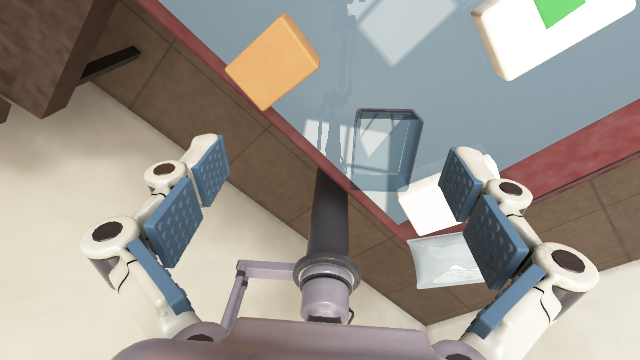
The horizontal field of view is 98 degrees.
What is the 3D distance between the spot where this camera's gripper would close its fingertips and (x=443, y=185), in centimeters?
5.5

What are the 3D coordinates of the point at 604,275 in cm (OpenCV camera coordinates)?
(197.1, 66.2, 194.9)

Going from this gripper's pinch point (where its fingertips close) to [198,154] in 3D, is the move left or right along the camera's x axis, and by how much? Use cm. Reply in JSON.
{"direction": "left", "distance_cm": 5.8}

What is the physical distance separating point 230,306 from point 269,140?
3.297ft

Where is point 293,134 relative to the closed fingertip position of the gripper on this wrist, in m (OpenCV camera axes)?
(-0.067, -0.093, 0.500)

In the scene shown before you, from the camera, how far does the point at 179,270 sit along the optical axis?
3.953ft

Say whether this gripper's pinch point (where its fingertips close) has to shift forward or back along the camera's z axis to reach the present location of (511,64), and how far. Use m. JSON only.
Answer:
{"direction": "forward", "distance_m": 0.326}

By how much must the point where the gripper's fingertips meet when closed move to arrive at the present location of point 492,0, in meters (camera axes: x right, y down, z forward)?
(0.261, -0.268, 0.297)

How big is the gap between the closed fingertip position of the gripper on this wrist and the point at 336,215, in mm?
672

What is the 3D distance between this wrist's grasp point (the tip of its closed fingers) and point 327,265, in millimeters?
557

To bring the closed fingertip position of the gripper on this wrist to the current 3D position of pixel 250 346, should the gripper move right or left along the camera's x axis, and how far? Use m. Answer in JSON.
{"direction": "left", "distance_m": 0.019}

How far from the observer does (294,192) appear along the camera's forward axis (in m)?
1.719

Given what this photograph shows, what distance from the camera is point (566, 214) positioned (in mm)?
1684

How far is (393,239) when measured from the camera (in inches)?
75.45

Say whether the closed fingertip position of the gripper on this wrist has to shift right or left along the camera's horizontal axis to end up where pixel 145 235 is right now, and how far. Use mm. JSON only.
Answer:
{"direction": "left", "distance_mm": 66}

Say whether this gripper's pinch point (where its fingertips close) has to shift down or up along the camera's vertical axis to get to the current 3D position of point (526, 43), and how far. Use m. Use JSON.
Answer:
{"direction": "up", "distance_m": 0.206}

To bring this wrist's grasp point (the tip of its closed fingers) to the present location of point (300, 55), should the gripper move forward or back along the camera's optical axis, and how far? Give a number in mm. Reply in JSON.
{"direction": "forward", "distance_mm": 332}

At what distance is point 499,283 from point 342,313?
22.55 inches

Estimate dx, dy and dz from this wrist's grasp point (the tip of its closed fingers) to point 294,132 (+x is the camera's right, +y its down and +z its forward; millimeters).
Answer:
(-65, -97, 496)

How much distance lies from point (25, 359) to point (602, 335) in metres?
2.826
